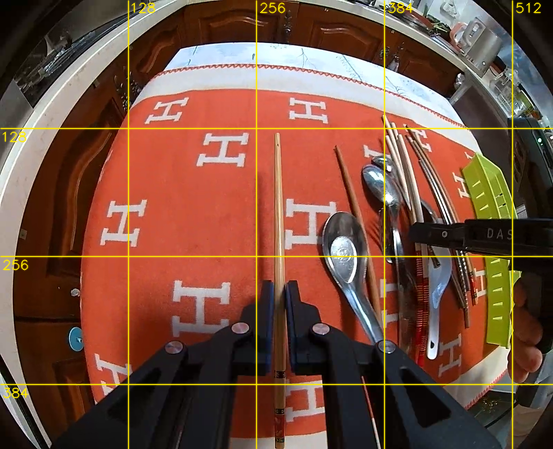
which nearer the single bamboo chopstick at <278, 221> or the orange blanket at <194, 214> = the single bamboo chopstick
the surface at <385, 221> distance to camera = 19 cm
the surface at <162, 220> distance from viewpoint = 17 cm
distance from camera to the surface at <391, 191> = 19 cm
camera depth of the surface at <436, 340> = 14 cm
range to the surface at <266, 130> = 21 cm
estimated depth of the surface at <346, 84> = 26 cm
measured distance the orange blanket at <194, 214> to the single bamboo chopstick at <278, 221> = 8 cm
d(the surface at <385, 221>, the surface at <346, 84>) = 23 cm
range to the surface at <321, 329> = 8 cm
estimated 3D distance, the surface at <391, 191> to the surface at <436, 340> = 16 cm
